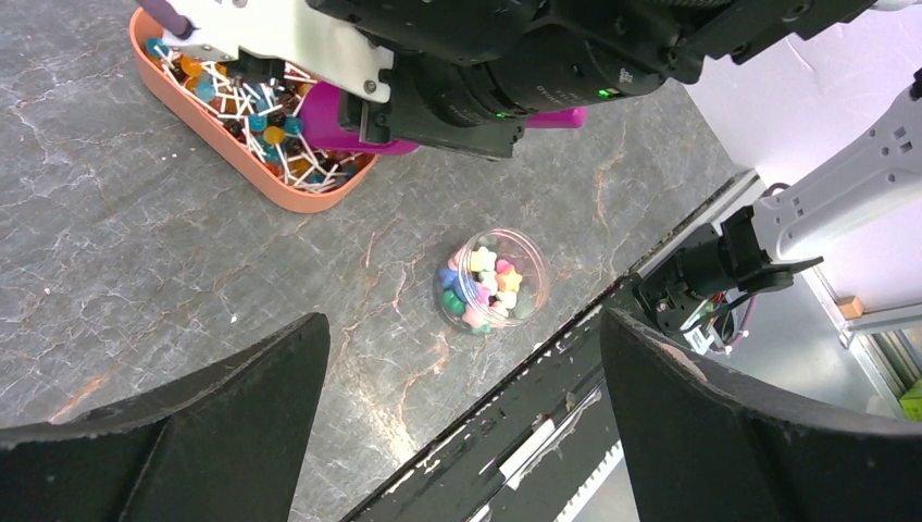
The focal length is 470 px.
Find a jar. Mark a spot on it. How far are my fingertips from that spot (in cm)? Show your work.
Where the fingertips would meet: pixel (462, 321), depth ≈ 14.9 cm
Jar: pixel (490, 277), depth ≈ 42.7 cm
Forward = object depth - fingertip depth = 42.7 - 14.9 = 27.8 cm
Right of the fingertips ≈ 2.2 cm
Down from the fingertips ≈ -0.5 cm
Distance = √(forward² + right² + down²) = √(27.8² + 2.2² + (-0.5)²) = 27.9 cm
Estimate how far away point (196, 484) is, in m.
0.08
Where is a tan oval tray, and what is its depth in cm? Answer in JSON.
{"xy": [299, 201], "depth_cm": 35.2}
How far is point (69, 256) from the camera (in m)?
0.30
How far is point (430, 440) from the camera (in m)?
0.38
